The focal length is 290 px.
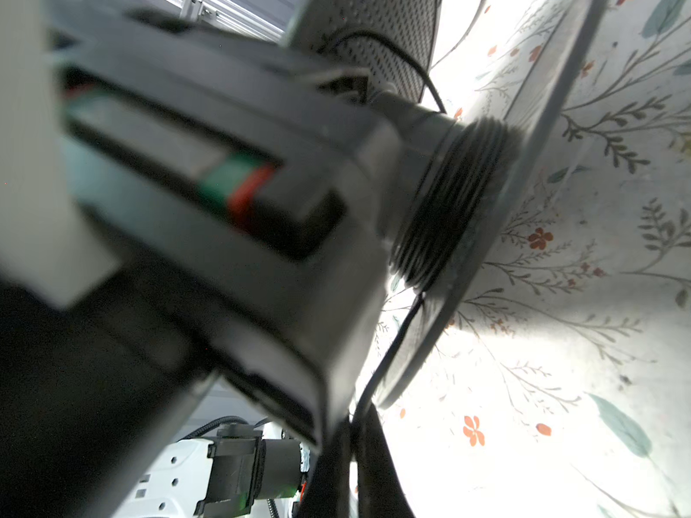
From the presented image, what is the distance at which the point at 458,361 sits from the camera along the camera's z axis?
0.699 ft

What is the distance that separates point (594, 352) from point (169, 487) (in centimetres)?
39.2

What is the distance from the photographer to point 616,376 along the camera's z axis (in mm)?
129

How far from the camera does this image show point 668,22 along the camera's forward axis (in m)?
0.138

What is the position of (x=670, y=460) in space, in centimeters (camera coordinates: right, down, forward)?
(12.6, 7.3, 10.9)

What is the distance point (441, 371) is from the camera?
8.90 inches

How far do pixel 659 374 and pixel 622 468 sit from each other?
0.041 meters

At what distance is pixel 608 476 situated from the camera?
12.5 centimetres

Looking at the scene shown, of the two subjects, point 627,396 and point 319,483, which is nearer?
point 319,483

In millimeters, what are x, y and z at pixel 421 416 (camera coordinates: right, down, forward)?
(62, 119, 235)

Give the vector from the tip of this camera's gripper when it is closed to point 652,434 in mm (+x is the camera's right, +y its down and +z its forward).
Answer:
(123, 18, 20)

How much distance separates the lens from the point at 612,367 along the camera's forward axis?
131mm

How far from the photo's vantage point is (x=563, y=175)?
0.171 m

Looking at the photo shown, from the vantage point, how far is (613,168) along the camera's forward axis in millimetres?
147

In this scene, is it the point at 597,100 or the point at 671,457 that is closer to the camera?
the point at 671,457

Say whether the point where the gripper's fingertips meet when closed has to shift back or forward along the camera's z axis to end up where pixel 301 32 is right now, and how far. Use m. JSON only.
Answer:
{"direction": "back", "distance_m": 0.019}

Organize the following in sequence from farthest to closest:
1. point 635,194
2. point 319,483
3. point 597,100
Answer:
point 597,100
point 635,194
point 319,483

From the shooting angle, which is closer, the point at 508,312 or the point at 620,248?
the point at 620,248

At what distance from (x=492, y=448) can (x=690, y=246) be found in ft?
0.453

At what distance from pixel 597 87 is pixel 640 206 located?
0.077 m

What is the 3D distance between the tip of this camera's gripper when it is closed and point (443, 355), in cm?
15.4

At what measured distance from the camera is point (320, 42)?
3.30 inches

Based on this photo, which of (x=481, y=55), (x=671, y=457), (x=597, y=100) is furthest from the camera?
(x=481, y=55)

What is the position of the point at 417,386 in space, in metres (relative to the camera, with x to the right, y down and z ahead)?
(0.061, 0.102, 0.247)

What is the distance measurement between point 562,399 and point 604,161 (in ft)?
0.398

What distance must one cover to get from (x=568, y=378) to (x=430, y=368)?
10.5 cm

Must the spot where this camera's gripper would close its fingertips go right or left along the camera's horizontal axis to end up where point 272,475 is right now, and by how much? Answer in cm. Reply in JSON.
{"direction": "left", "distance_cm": 9.4}
